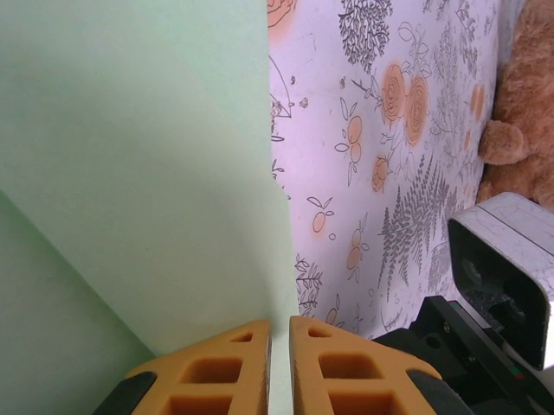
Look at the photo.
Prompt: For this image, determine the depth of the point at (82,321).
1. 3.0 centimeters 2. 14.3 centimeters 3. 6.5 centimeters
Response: 3. 6.5 centimeters

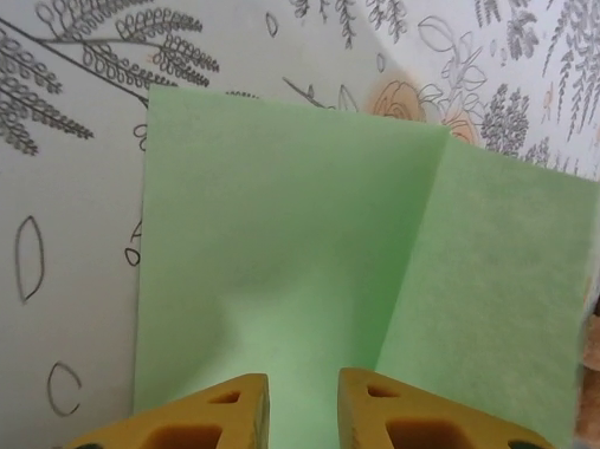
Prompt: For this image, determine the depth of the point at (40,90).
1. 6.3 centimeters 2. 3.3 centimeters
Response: 1. 6.3 centimeters

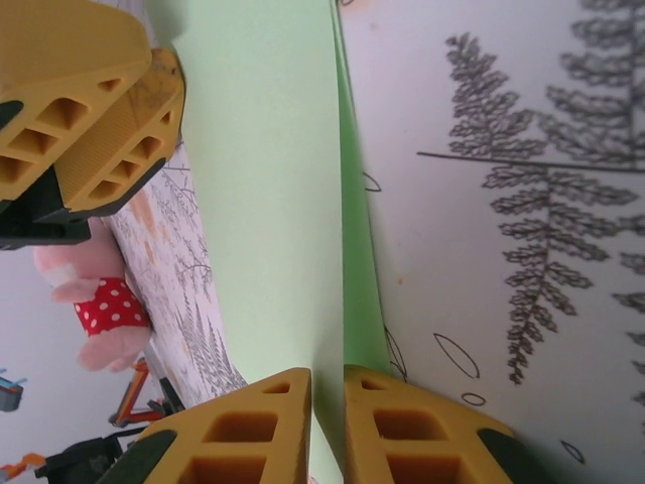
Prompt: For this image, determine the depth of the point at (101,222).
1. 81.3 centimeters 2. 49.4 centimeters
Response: 2. 49.4 centimeters

